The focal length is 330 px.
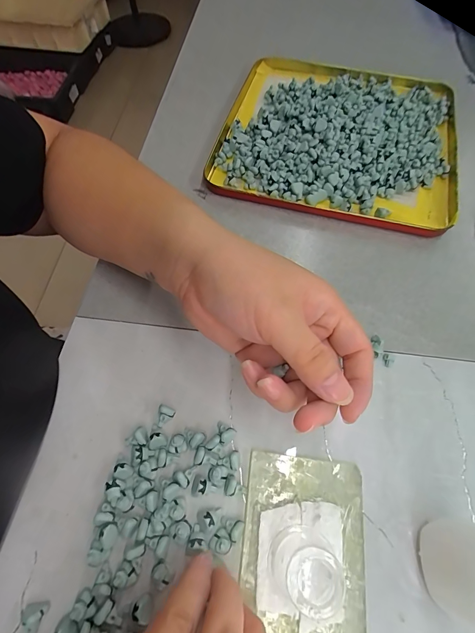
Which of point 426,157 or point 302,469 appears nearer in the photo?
point 302,469

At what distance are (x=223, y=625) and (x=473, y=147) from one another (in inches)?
20.31

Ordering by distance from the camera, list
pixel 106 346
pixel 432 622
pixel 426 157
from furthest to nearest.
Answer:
pixel 426 157
pixel 106 346
pixel 432 622

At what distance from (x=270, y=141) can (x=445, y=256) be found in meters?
0.208

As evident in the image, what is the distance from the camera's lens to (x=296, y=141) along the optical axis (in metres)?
0.335

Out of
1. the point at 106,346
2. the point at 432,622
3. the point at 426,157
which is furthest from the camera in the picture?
the point at 426,157

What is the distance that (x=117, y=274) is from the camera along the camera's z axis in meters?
0.284

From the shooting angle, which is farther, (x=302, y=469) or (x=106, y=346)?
(x=106, y=346)

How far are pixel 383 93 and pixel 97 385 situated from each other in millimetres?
449

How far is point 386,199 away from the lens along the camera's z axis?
0.317 meters

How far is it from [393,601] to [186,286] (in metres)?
0.210

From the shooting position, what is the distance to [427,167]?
13.02 inches

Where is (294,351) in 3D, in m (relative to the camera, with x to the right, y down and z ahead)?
(0.028, 0.017, 0.163)

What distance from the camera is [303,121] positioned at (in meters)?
0.345

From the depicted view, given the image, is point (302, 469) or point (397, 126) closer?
point (302, 469)

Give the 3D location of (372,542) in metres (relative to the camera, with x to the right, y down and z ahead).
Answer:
(0.080, 0.134, 0.196)

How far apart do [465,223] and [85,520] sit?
1.311 ft

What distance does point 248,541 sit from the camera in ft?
0.635

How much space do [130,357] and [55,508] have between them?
104 mm

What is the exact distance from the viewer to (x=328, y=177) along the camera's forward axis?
1.043ft

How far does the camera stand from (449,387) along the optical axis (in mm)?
238

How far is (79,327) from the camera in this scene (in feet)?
0.863

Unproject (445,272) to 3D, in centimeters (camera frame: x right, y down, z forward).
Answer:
(18.1, -3.9, 28.7)
